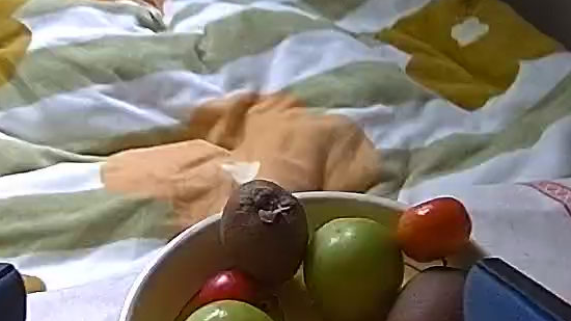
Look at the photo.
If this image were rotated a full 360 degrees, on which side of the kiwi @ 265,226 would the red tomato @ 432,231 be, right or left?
right
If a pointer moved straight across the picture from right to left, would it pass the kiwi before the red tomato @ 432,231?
no
